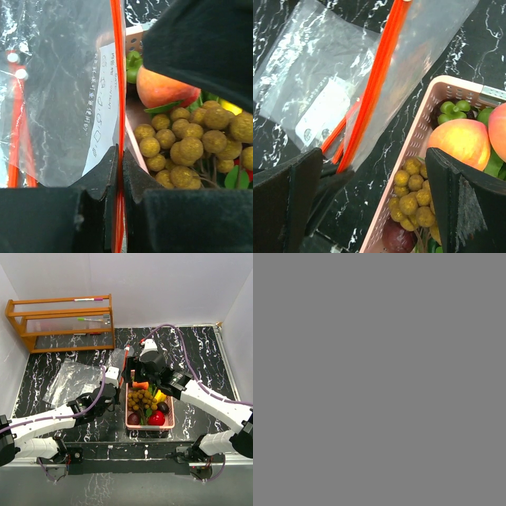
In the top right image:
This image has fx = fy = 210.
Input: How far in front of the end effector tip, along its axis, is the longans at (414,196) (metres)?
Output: 0.01 metres
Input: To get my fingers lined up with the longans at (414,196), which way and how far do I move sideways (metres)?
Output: right 0.04 metres
